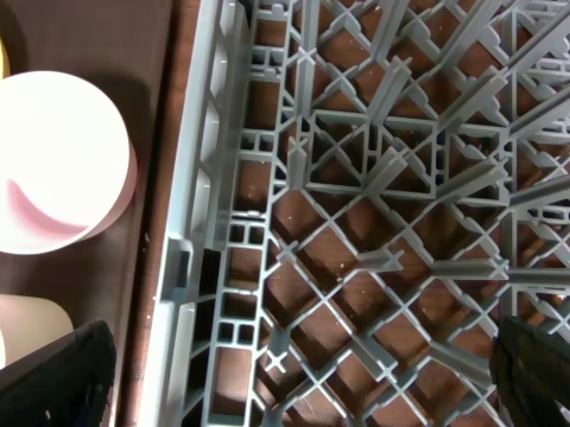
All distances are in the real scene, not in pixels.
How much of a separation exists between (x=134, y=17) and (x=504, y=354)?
0.341 metres

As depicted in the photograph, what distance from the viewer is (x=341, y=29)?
0.991ft

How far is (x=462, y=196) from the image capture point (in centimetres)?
25.0

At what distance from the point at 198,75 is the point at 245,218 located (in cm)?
10.6

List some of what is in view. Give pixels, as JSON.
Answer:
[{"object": "grey dishwasher rack", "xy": [397, 178]}]

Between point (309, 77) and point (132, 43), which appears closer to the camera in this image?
point (309, 77)

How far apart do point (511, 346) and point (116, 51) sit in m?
0.329

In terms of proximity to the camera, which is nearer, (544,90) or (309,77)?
(309,77)

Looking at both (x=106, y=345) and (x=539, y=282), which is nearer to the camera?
(x=106, y=345)

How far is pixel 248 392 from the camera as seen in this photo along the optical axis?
25.4 cm

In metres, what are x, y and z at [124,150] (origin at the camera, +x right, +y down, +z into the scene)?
(-0.103, -0.041, 0.249)

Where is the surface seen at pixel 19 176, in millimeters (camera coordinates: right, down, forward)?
(-194, -27, 285)

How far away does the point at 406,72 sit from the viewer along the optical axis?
20.4 centimetres

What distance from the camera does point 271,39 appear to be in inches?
11.78

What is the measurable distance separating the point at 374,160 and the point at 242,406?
0.644 ft

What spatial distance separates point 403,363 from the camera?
0.267m

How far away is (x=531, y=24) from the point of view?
0.291 m

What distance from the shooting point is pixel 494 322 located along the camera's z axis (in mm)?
263
